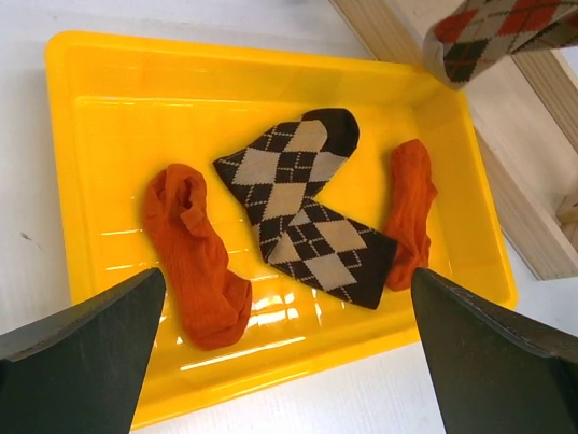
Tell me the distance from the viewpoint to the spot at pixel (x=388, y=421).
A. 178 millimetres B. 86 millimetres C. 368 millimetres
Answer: C
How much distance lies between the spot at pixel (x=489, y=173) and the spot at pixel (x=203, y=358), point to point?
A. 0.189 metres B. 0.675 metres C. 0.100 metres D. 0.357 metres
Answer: D
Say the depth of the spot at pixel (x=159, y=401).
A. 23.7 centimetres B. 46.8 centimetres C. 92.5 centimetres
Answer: A
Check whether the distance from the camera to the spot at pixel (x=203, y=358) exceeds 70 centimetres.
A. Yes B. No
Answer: B
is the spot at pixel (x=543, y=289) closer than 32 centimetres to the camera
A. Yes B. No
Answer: B
